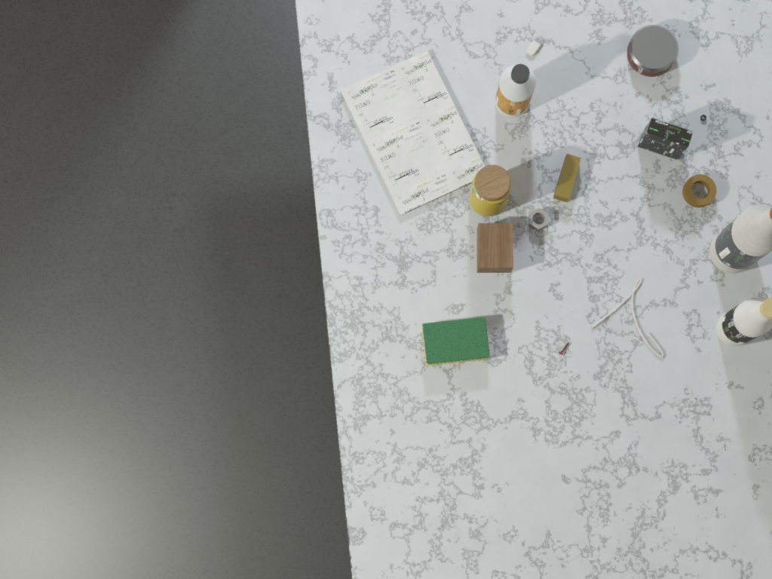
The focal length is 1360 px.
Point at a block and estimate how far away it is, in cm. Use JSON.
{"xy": [494, 247], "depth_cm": 226.5}
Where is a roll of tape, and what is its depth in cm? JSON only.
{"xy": [702, 181], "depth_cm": 231.8}
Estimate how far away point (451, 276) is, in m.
2.31
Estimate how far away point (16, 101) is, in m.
3.08
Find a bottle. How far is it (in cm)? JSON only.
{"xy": [515, 90], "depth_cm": 223.6}
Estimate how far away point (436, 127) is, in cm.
234.1
